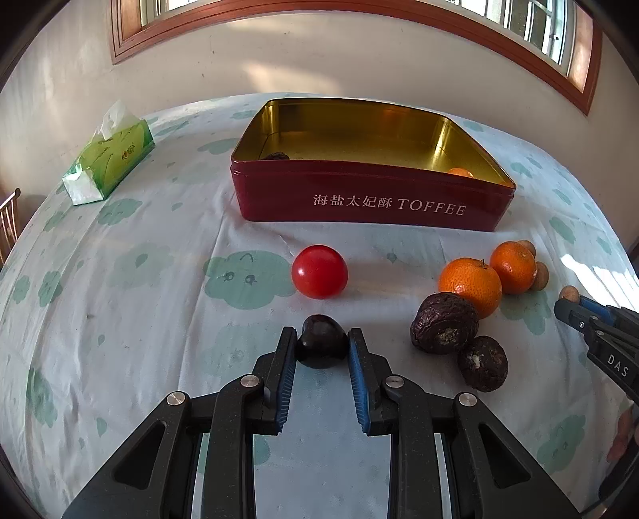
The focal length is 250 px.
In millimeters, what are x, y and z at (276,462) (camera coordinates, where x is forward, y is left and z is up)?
(90, 21, -92)

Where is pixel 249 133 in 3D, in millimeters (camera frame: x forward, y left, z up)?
(185, 63, 121)

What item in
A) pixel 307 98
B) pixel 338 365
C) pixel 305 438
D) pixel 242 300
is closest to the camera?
pixel 305 438

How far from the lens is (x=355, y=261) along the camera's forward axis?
0.531 ft

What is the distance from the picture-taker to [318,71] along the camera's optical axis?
458 millimetres

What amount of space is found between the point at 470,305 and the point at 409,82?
61.6 cm

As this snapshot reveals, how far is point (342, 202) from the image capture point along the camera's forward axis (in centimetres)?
16.9

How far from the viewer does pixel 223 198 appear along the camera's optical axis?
200mm

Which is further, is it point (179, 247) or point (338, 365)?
point (179, 247)

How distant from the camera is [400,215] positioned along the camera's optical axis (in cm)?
17.7

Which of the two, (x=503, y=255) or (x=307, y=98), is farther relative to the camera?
(x=307, y=98)

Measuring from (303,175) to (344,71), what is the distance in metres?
0.524

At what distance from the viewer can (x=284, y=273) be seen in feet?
0.508

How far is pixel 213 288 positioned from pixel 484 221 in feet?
0.725

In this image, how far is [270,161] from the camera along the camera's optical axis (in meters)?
0.143

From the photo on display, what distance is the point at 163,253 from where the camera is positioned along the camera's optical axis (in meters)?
0.162

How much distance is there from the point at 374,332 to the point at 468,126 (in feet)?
1.656
